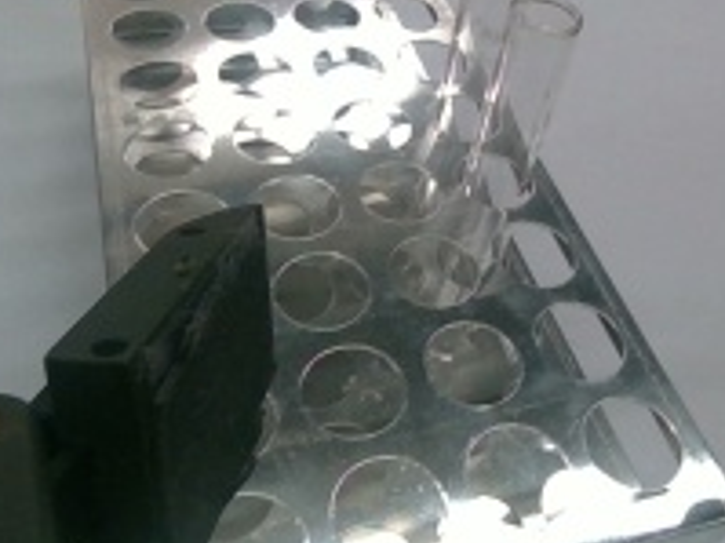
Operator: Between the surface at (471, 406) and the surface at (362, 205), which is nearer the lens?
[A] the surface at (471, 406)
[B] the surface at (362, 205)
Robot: [A] the surface at (471, 406)
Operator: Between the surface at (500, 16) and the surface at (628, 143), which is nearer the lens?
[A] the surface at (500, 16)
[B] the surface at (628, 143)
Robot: [A] the surface at (500, 16)
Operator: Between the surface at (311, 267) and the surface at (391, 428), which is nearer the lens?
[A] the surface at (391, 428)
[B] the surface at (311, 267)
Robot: [A] the surface at (391, 428)
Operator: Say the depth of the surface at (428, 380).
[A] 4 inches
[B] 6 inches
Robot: [B] 6 inches
